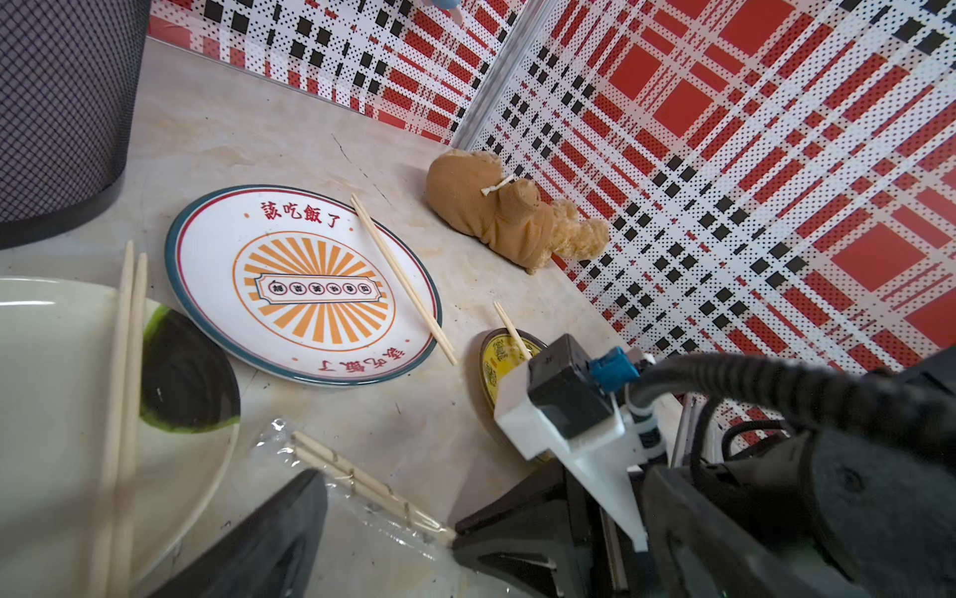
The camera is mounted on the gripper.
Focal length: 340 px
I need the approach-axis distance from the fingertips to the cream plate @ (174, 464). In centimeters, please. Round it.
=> 5
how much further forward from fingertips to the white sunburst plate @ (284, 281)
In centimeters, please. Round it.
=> 18
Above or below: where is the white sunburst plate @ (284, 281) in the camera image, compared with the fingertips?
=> Above.
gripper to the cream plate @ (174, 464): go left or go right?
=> left
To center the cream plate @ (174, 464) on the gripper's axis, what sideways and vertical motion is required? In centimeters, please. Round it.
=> 15 to the left; 5 down
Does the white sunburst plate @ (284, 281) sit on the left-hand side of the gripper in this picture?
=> Yes.
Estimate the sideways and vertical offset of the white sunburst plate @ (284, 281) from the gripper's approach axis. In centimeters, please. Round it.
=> 16 to the left; 2 down
